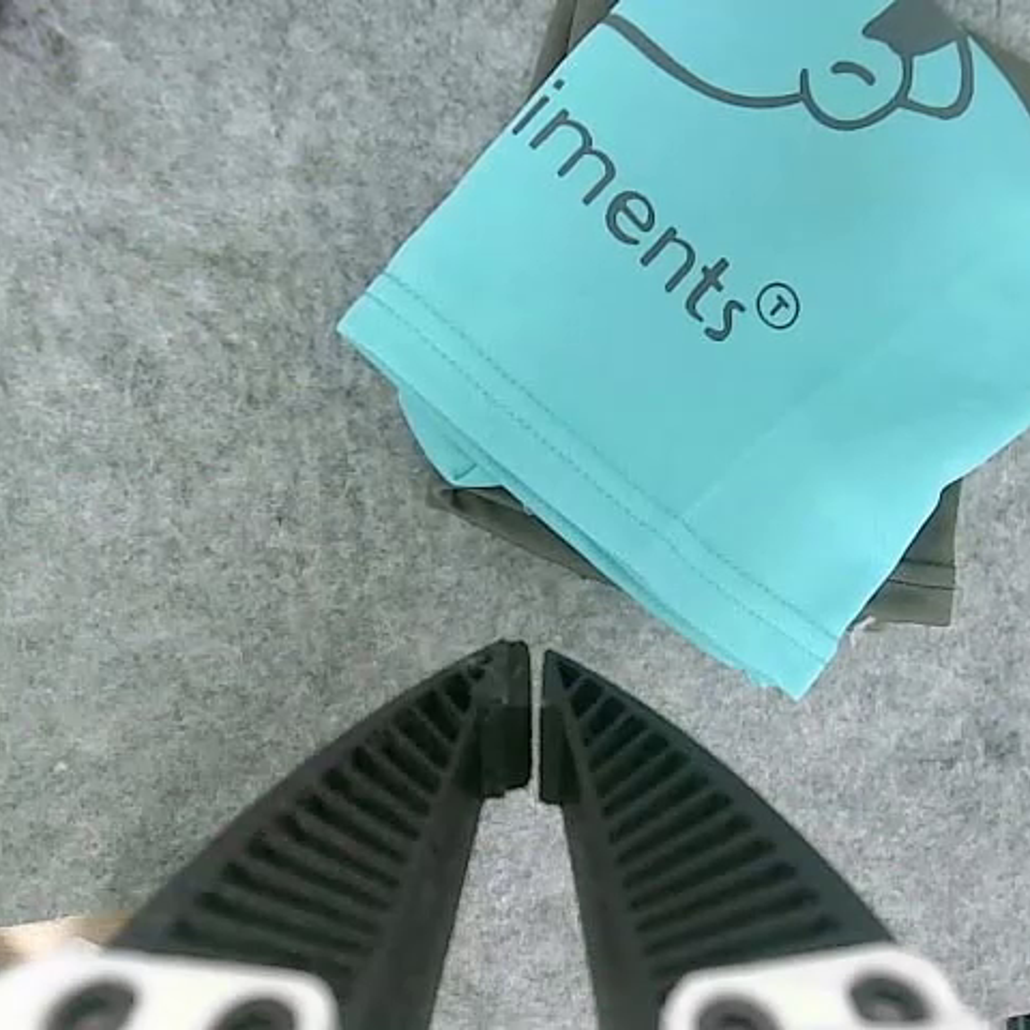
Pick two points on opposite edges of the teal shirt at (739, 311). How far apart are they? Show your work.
Actual size: about 16.4 cm
Edge pixels: (553, 524), (974, 46)
Size in pixels = sqrt((974 - 553)^2 + (524 - 46)^2) = 637 px
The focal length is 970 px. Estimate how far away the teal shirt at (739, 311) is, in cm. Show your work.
Depth = focal length * actual size / size in pixels = 970 * 16.4 / 637 = 25.0 cm
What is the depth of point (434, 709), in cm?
12.3
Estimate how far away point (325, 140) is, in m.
0.251
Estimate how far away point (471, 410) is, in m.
0.222
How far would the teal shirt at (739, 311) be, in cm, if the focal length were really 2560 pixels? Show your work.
Depth = focal length * actual size / size in pixels = 2560 * 16.4 / 637 = 65.9 cm
